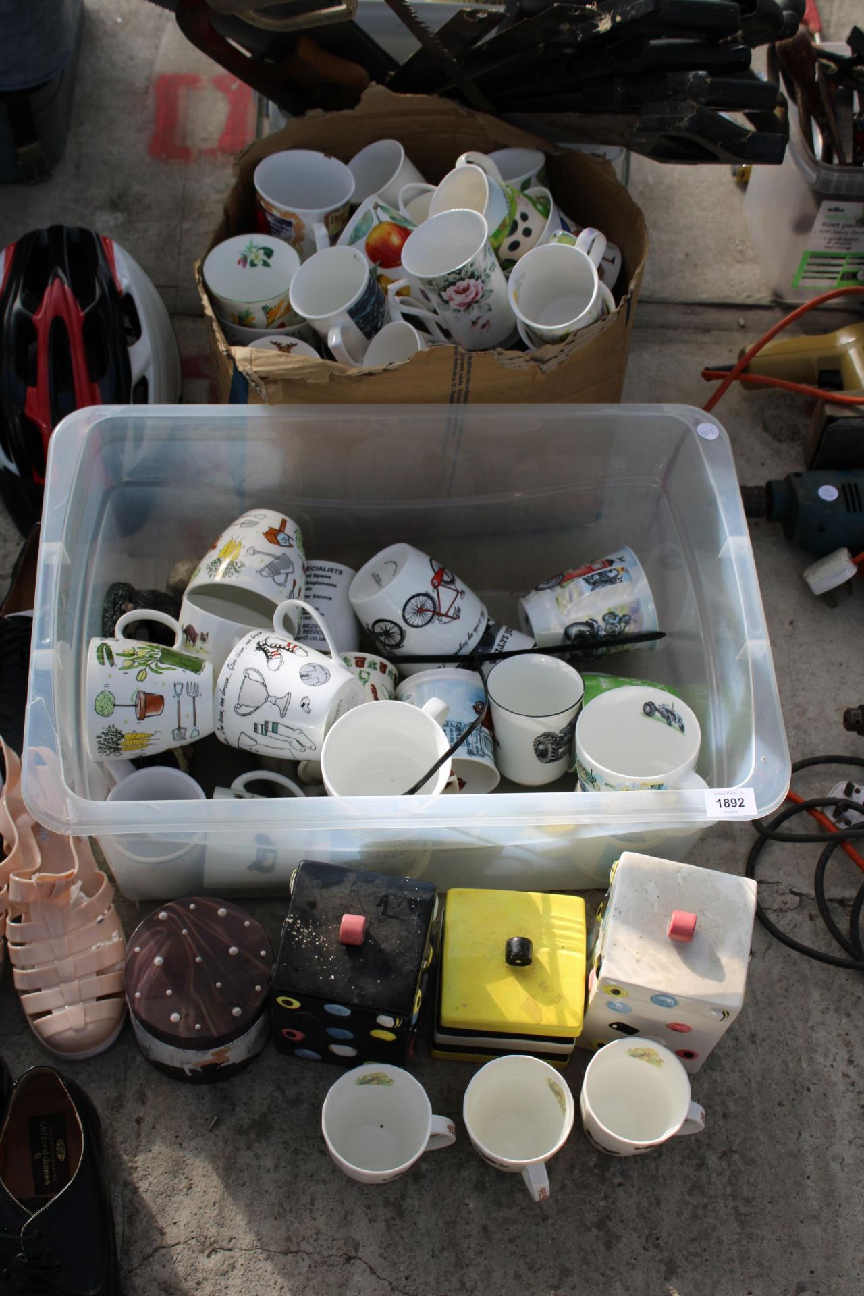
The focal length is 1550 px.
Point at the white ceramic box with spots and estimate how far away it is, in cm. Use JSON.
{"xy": [670, 956], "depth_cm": 113.2}
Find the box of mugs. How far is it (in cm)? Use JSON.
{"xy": [421, 262], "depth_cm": 136.5}
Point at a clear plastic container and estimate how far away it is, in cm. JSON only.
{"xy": [453, 515], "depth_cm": 144.0}
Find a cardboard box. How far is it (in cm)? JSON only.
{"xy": [441, 363], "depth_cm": 129.1}
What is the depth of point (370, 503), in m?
1.422
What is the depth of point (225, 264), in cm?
143.1
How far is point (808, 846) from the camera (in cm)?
135.7
